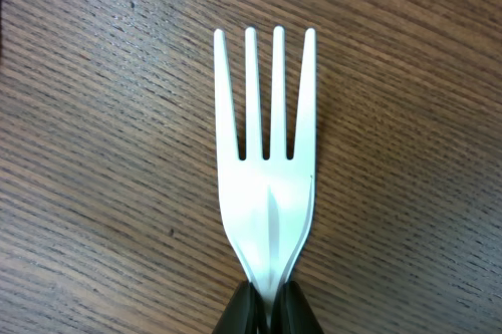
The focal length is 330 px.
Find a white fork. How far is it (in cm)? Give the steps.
Position in the image: (267, 187)
Opposite edges: (218, 172), (314, 172)
Span in the image = 314 − 218 = 96 px
True span ≈ 2.7 cm
Distance from the camera = focal length × true span / span in the image = 330 × 2.7 / 96 = 9.3 cm
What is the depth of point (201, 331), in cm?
10.3
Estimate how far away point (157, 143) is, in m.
0.094
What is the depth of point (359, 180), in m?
0.097
